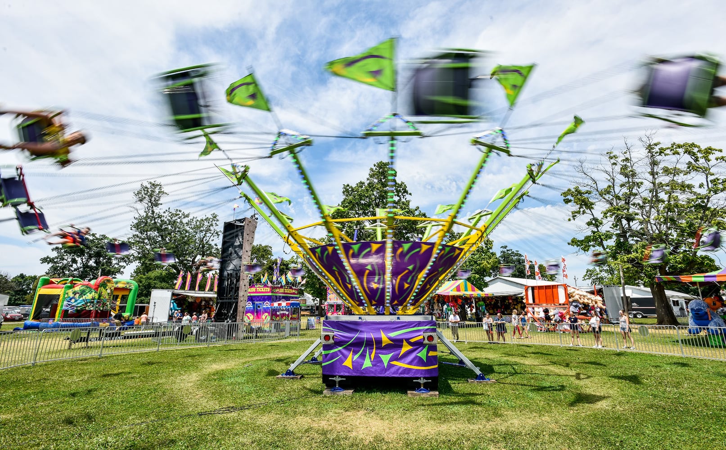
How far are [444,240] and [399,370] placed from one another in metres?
19.3

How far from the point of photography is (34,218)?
7.15 meters

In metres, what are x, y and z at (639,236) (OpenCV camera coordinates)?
(16.71, 0.72, 21.58)

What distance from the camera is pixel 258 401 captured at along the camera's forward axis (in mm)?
6496

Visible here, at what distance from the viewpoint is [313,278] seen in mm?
32844

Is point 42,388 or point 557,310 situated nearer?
point 42,388

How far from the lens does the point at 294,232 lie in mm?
8195

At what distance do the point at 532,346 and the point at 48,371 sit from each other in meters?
16.1

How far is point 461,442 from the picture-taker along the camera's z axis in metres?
4.65

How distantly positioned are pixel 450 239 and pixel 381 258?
71.0 ft

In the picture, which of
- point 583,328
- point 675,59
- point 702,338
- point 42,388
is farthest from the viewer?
point 583,328

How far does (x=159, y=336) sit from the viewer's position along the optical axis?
13781 millimetres

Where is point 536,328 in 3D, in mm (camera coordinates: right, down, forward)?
(7923, 4744, 16344)

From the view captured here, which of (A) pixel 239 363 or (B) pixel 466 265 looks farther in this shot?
(B) pixel 466 265

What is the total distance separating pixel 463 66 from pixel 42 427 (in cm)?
791

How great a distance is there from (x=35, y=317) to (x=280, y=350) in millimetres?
22415

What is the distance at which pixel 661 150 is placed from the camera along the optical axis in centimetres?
2167

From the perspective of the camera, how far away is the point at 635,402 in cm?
639

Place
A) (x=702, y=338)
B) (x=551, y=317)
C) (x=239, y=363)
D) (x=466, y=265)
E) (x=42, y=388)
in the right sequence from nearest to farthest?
1. (x=42, y=388)
2. (x=239, y=363)
3. (x=702, y=338)
4. (x=551, y=317)
5. (x=466, y=265)

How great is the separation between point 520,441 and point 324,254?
16.8ft

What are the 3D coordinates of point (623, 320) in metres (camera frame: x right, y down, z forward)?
(9.96, 3.64, 13.66)

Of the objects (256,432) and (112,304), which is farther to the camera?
(112,304)

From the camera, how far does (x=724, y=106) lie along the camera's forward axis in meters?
4.40
